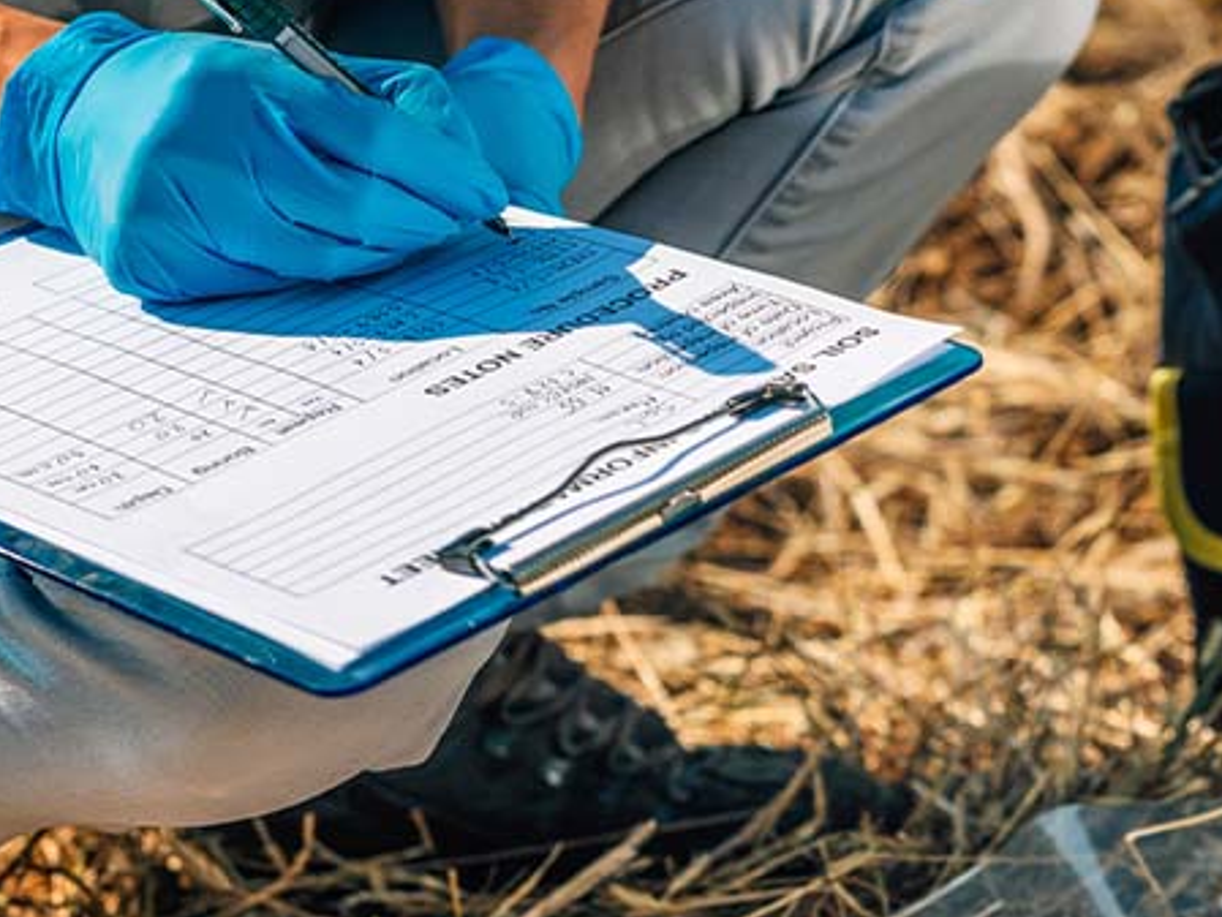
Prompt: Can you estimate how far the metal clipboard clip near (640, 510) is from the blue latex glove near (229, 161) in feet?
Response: 0.6

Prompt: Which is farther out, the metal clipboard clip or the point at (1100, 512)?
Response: point at (1100, 512)

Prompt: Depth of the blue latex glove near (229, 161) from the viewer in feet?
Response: 4.0

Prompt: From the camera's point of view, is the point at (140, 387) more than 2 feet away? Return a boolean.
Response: True

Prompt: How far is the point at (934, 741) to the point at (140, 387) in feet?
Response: 1.6

